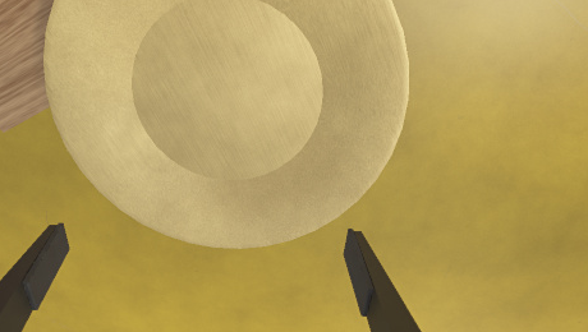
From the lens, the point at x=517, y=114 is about 9.7 inches away.
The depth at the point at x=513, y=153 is 10.1 inches.
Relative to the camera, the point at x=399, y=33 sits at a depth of 8.0 inches.
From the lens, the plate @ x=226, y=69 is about 8.8 inches away.
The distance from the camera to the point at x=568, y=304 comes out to 12.4 inches.
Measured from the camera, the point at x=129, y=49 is 8.5 inches away.
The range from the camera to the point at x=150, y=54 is 8.6 inches.
